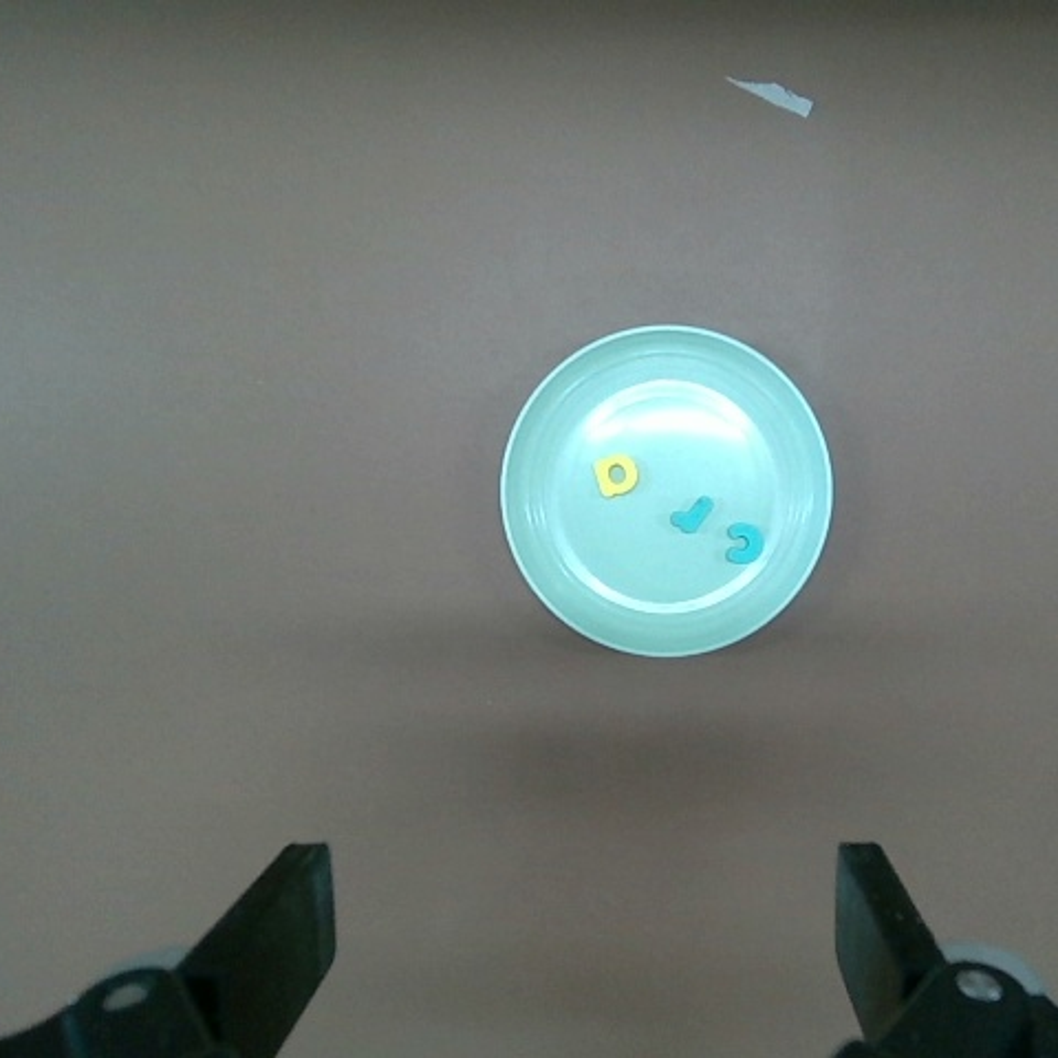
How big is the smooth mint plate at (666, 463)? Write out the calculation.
Real span ≈ 19.6 cm
Edges: (550, 607), (782, 375)
Span in the image = √((782 − 550)² + (607 − 375)²) = 328 px
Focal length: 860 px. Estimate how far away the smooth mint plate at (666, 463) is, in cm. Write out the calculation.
Distance from the camera = focal length × real span ÷ span in the image = 860 × 19.6 ÷ 328 = 51.4 cm
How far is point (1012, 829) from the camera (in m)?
0.550
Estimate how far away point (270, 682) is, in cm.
54.6
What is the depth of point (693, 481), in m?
0.528
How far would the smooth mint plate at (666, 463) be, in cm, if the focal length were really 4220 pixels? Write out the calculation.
Distance from the camera = focal length × real span ÷ span in the image = 4220 × 19.6 ÷ 328 = 252.2 cm
